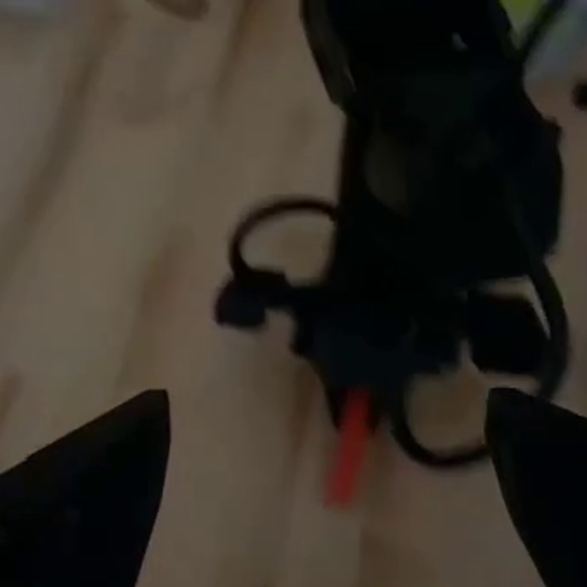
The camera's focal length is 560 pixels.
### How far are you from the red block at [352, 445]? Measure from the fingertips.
0.255 m

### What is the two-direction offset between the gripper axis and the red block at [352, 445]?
0.036 m to the right, then 0.142 m down

